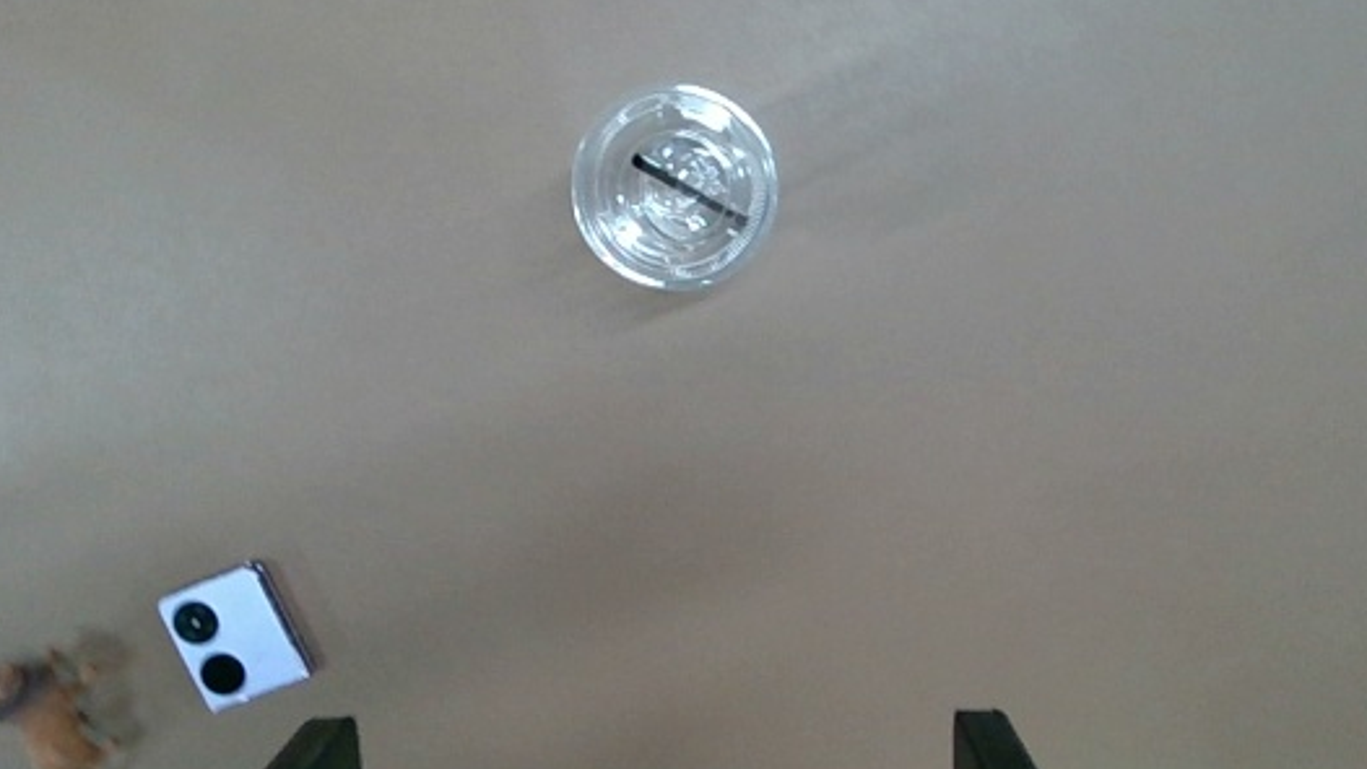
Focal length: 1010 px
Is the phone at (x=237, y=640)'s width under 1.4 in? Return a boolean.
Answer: False
